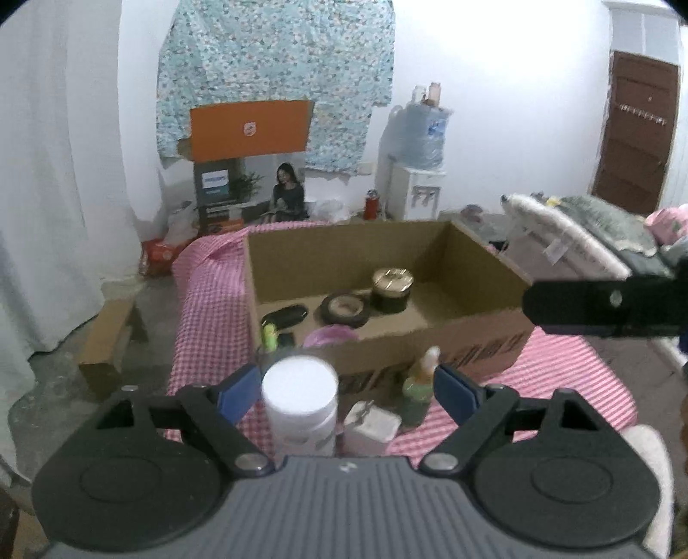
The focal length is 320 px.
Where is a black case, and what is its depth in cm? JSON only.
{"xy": [284, 315], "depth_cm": 42.7}
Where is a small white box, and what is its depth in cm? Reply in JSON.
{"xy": [371, 427], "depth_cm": 25.7}
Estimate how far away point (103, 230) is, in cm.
115.8
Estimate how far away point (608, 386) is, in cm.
33.8
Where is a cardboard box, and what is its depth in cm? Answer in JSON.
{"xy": [481, 340], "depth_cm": 30.8}
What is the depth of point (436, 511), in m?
0.04
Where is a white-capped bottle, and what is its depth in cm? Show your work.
Pixel: (299, 406)
Endpoints: (264, 405), (338, 405)
Span in the image = 338 - 264 = 74 px
Actual span: about 5.1 cm
Distance from the camera = focal length * actual span / span in the image = 320 * 5.1 / 74 = 22.1 cm
